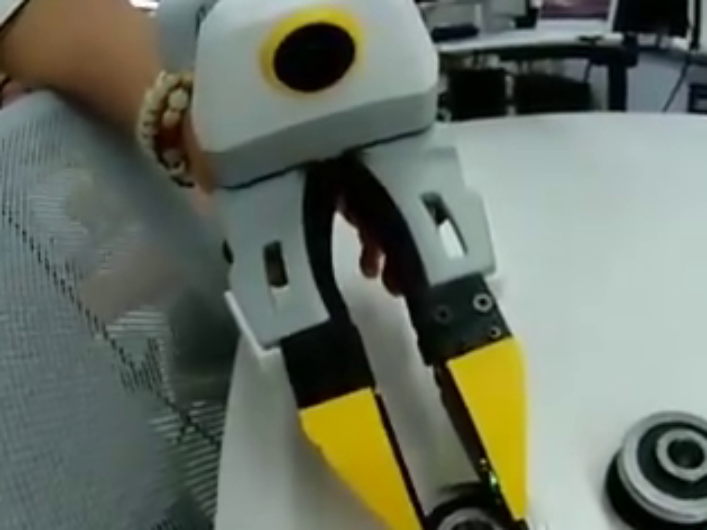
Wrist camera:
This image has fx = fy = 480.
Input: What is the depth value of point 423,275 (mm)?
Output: 134 mm
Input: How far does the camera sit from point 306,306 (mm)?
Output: 133 mm
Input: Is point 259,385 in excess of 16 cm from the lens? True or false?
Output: True
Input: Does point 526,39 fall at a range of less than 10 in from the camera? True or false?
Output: False
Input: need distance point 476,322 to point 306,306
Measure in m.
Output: 0.048 m
